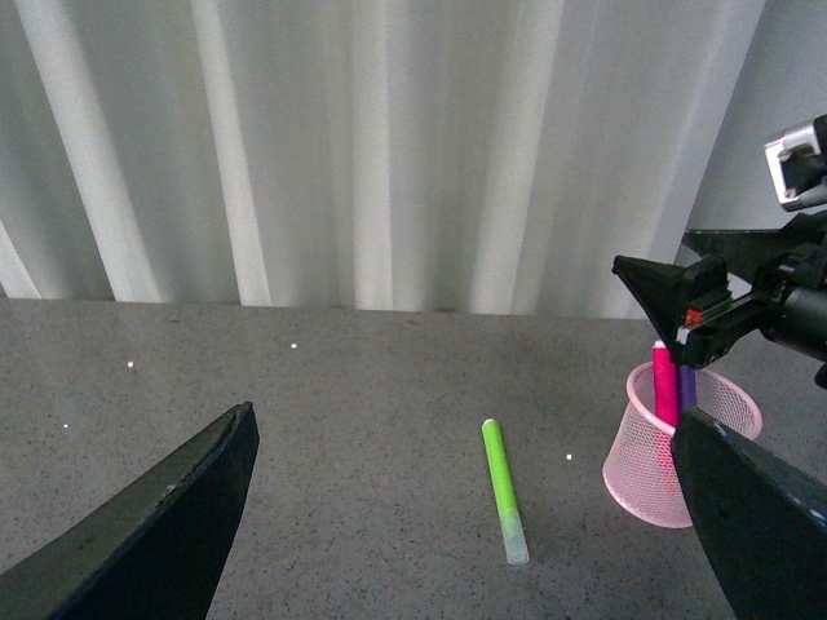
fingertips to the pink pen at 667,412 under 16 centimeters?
nope

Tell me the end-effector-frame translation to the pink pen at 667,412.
16.7 centimeters right; 16.5 centimeters down; 19.6 centimeters forward

